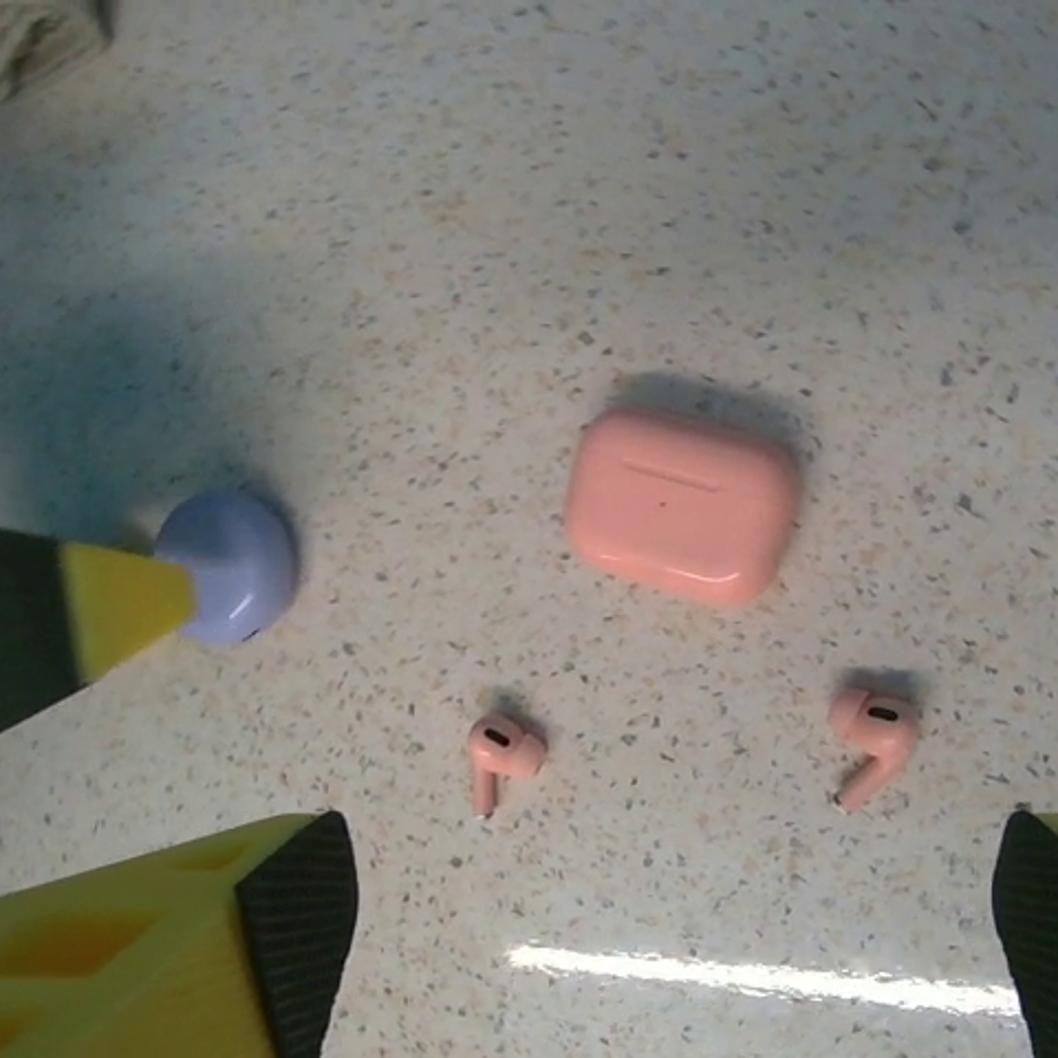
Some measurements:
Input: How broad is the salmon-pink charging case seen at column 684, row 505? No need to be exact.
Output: Maybe 58mm.
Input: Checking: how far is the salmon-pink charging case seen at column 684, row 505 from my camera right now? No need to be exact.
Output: Close to 213mm.
